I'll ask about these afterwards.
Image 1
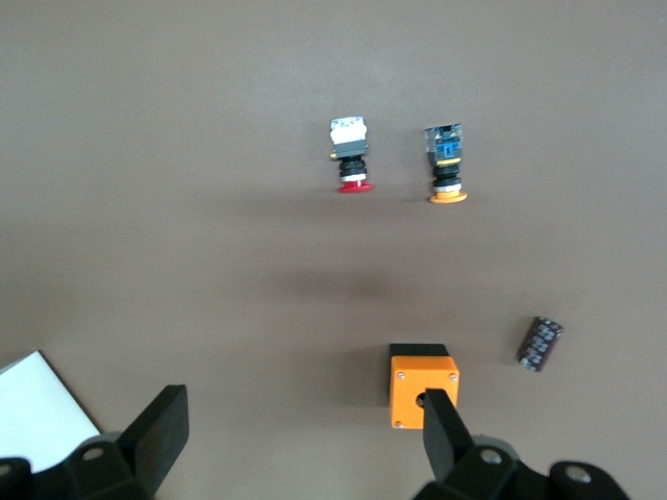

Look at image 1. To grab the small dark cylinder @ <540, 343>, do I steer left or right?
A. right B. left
A
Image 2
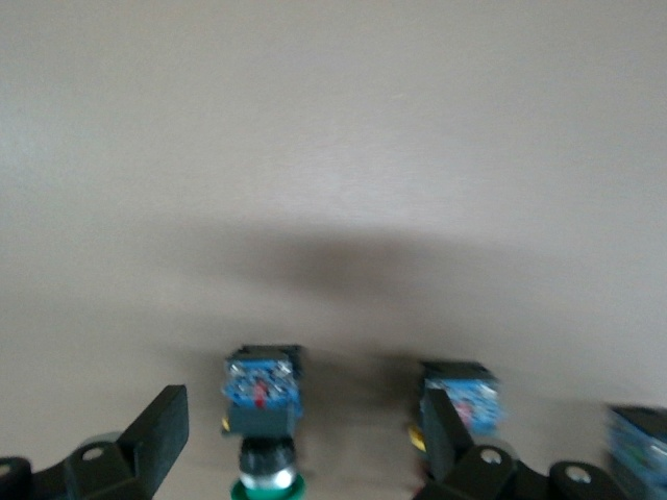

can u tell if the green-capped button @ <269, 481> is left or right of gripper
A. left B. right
A
